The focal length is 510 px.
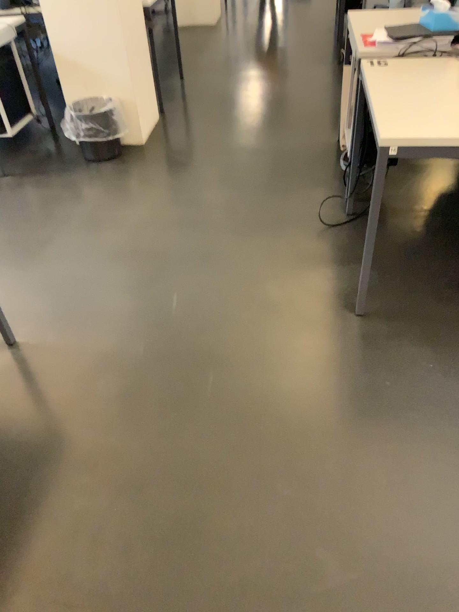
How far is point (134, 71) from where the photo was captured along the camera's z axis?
124 inches

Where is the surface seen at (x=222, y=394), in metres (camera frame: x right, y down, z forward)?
(-0.02, 0.33, 1.78)

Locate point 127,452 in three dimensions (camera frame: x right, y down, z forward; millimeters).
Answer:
(-321, 481, 1618)

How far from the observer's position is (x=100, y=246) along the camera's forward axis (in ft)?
8.31

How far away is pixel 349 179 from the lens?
2572 millimetres

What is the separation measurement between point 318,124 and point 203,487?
276 cm

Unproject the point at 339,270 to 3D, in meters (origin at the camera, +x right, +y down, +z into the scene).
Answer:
(0.49, -0.13, 2.26)

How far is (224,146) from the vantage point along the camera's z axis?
11.0ft

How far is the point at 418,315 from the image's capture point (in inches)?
79.1

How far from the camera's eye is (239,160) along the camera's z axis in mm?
3168

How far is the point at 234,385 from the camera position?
1.81m

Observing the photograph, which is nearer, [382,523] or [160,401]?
[382,523]

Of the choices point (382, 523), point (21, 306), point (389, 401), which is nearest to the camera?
point (382, 523)

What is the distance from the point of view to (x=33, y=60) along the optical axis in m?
3.48

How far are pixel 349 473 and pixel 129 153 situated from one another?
257cm

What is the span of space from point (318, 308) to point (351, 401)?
1.57 feet

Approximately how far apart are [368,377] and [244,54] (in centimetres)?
402

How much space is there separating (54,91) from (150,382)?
2.71 metres

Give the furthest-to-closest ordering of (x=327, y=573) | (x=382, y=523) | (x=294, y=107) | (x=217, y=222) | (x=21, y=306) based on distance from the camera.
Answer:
(x=294, y=107) → (x=217, y=222) → (x=21, y=306) → (x=382, y=523) → (x=327, y=573)

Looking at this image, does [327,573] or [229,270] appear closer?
[327,573]

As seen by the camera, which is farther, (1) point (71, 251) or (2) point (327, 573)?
(1) point (71, 251)

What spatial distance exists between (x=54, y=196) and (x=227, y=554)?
2.28 metres

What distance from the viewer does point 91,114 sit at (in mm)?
3178
